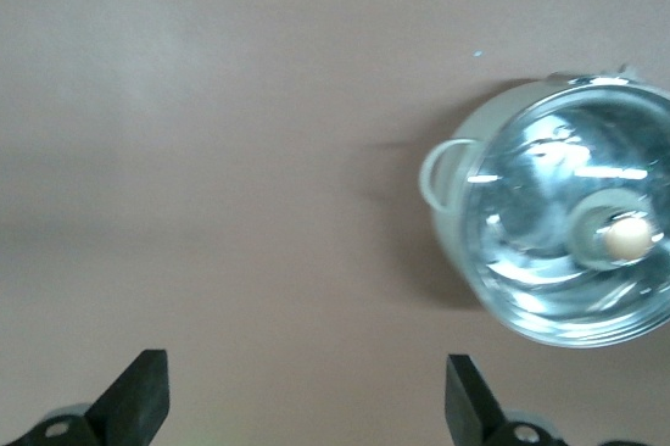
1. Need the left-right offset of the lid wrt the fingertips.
8.2 in to the right.
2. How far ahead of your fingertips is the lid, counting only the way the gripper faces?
Approximately 8.1 in.
